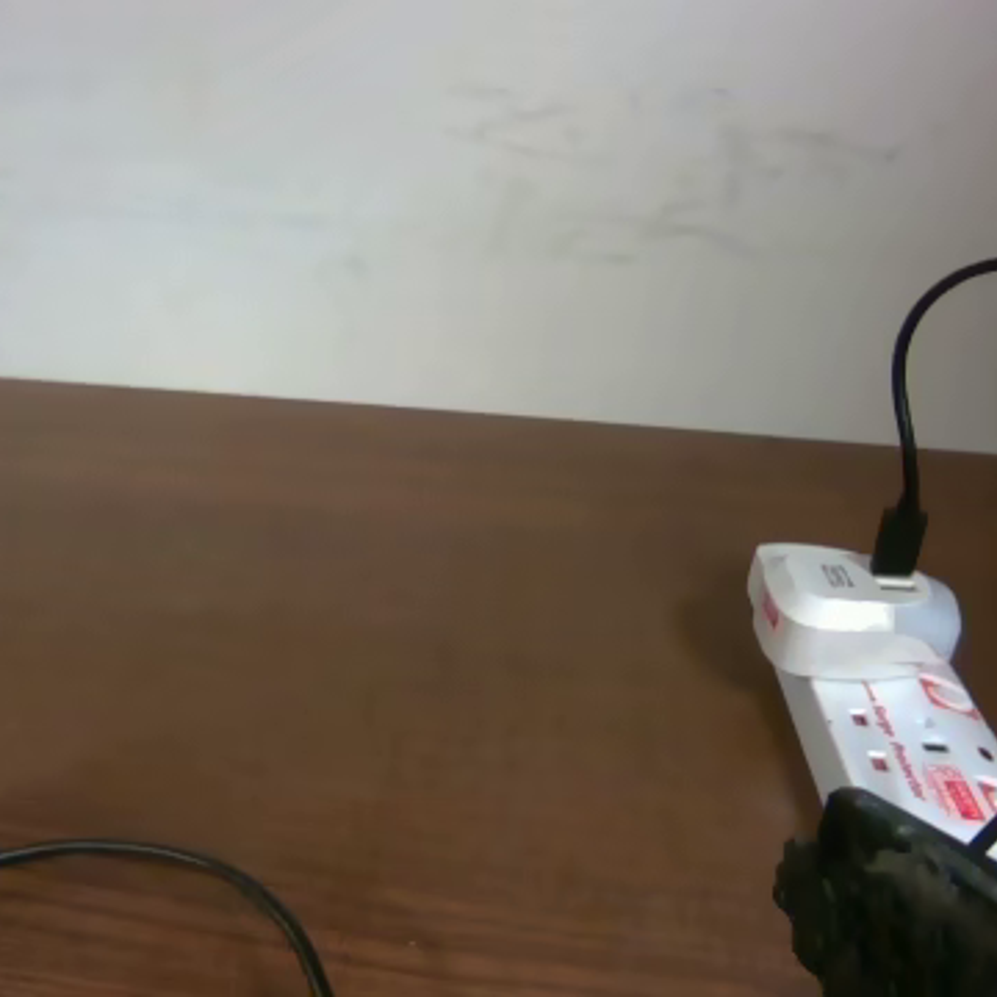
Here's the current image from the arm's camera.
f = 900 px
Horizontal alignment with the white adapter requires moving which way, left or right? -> right
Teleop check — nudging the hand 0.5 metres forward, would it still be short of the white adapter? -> No.
